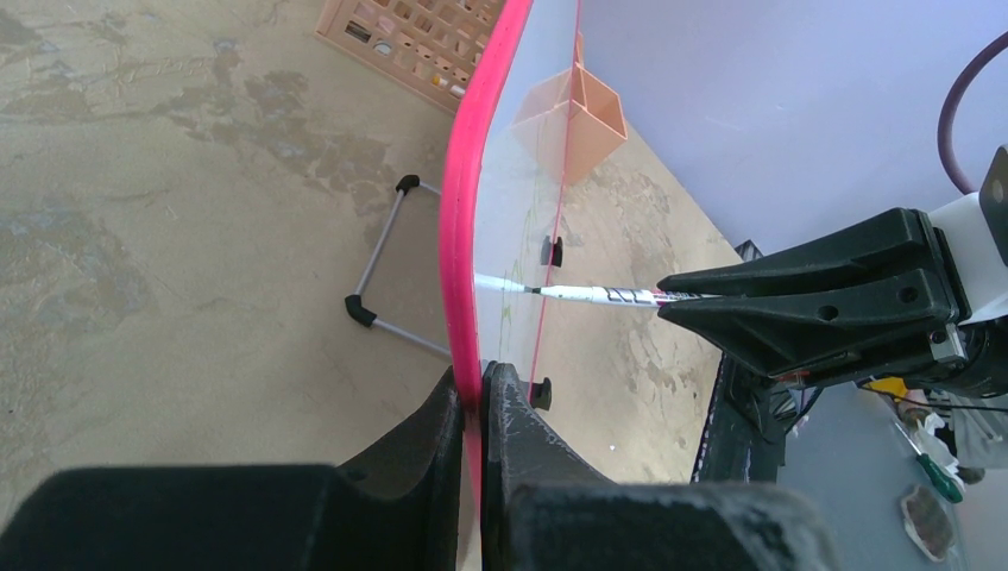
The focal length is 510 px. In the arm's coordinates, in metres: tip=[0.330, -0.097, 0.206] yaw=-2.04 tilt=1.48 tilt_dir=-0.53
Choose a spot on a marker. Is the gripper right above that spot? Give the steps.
Marker: at (613, 296)
Spot straight below the gripper: (293, 509)
Error right in the image ≈ 0.109 m
Error up in the image ≈ 0.099 m
Image right, in the arm's axes = (cos(yaw), sin(yaw)) = (cos(-2.04), sin(-2.04)) = (-0.452, -0.892)
Image up, in the arm's axes = (-sin(yaw), cos(yaw)) = (0.892, -0.452)
Move = error right * image right + error up * image up = 0.109 * (-0.452, -0.892) + 0.099 * (0.892, -0.452) = (0.039, -0.142) m
Goal = tip + move = (0.330, -0.097) + (0.039, -0.142) = (0.369, -0.239) m
Length of the move = sqrt(0.039^2 + (-0.142)^2) = 0.147 m
Lined up (within 0.02 m)? 0.147 >= 0.02, so no
